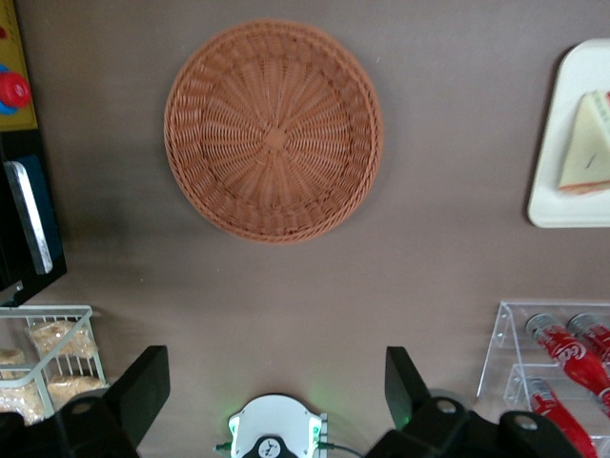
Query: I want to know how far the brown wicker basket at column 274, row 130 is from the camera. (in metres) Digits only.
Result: 0.532
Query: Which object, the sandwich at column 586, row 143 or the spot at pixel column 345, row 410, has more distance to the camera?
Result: spot at pixel column 345, row 410
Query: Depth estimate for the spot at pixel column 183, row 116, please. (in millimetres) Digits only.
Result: 504
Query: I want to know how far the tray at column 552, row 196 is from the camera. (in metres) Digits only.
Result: 0.573
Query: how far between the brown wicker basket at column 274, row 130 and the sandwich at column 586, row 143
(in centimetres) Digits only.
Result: 45.7
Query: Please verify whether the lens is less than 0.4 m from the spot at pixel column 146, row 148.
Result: Nope
